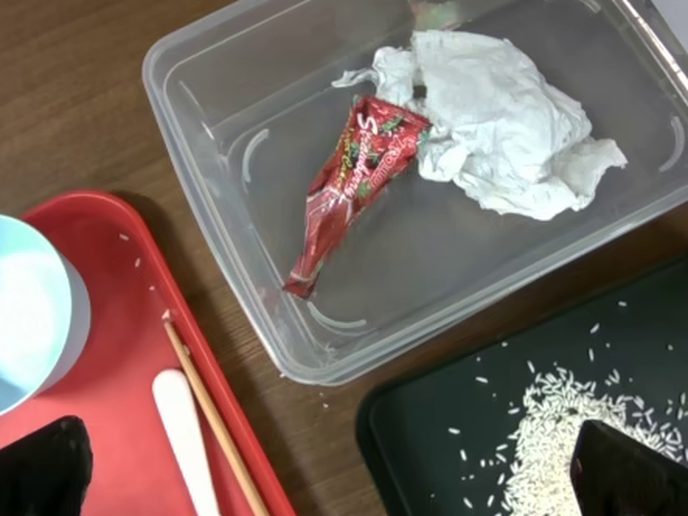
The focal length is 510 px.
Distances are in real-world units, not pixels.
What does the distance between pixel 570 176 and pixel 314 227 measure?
0.533ft

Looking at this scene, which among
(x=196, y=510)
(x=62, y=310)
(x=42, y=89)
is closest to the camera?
(x=196, y=510)

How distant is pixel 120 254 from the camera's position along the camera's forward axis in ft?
1.08

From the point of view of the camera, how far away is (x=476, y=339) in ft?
1.04

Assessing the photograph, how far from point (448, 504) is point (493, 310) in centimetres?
11.9

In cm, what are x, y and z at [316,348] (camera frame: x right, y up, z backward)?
(-1.8, -5.7, -31.6)

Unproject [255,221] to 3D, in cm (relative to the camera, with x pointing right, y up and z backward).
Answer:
(-5.8, 2.4, -33.1)

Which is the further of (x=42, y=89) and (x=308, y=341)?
(x=42, y=89)

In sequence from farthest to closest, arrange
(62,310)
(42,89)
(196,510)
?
(42,89), (62,310), (196,510)

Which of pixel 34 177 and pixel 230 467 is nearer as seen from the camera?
pixel 230 467

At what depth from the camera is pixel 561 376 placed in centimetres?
31.0

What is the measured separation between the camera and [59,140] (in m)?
0.35

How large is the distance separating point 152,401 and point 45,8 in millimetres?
301

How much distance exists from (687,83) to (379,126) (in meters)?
0.21

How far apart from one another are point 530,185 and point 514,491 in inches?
7.05

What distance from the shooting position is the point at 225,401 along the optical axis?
300mm

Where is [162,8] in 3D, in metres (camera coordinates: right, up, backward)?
(-0.134, 0.184, -0.366)

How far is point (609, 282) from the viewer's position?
32.2 centimetres

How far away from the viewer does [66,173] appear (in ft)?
1.13

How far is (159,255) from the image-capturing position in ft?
1.03

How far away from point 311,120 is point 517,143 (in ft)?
0.45

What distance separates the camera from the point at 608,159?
1.043 ft

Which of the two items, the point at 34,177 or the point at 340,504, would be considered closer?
the point at 340,504
